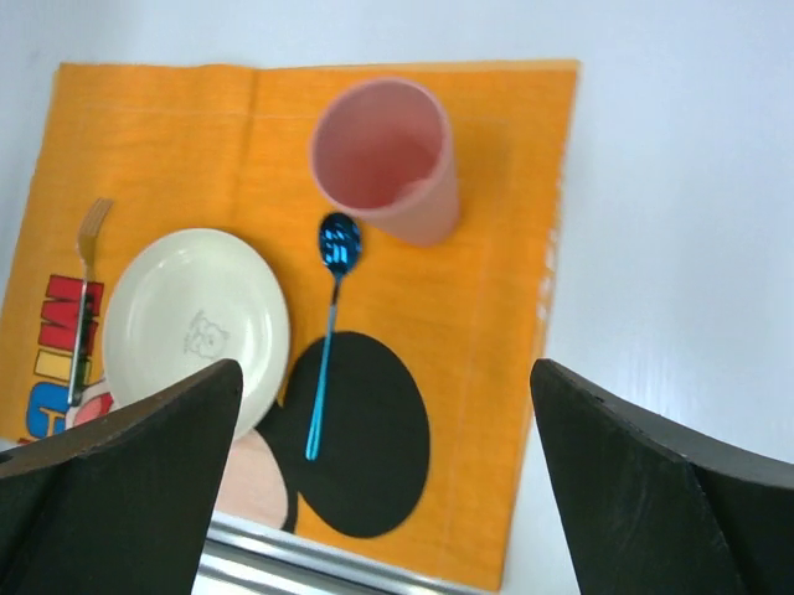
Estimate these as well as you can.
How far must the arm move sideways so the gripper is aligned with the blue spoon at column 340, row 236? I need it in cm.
left 4.2
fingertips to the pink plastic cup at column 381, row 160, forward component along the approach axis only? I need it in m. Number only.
0.233
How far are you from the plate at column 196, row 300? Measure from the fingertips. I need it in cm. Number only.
35.8
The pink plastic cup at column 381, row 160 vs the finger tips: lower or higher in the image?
higher
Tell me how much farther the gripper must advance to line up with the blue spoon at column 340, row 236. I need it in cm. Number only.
21.9
